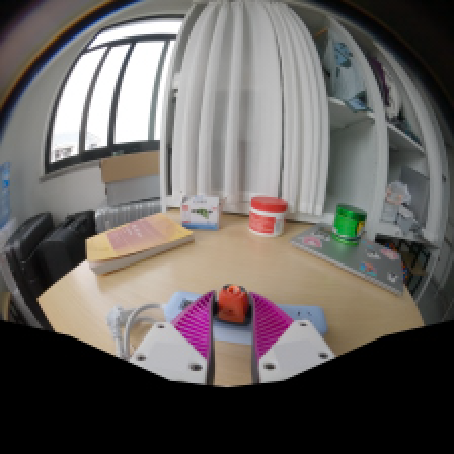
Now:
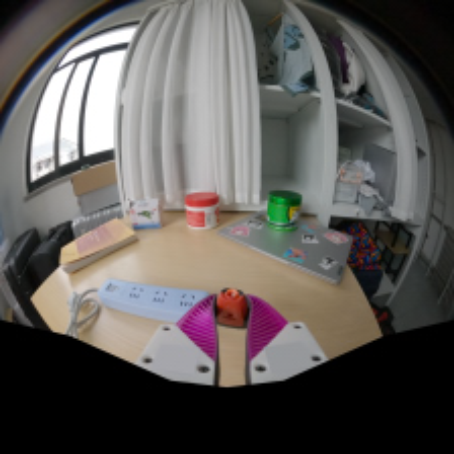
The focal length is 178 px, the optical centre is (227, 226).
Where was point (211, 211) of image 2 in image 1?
[281, 218]
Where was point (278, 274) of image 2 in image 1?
[358, 287]
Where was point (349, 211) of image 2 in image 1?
[391, 230]
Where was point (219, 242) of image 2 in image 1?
[292, 252]
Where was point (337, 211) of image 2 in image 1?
[382, 230]
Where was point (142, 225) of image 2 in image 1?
[195, 225]
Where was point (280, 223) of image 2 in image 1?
[346, 237]
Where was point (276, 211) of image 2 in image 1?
[344, 224]
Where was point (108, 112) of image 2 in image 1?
[144, 102]
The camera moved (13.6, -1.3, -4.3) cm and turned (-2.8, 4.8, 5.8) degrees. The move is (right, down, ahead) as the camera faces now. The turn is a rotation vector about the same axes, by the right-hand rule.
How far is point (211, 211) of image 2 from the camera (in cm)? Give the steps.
Same point in image 1: (281, 218)
Lens distortion: small
Without the rotation = (281, 218) rotated by (2.8, -4.8, -5.8) degrees = (264, 205)
Shift in x = 264 - 211 = 53 px
Pixels from centre = 264 - 227 = 37 px
Depth = (focal length * move right - pixels from centre * move ahead) / shift = (178 * 13.6 - 37 * (-4.3)) / 53 = (2420.8 - (-159.1)) / 53 = 2579.9 / 53 = 48.7 cm
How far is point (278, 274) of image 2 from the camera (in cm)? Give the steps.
Same point in image 1: (358, 287)
Lens distortion: too large to triangulate
Estimated depth ~ 31.2 cm
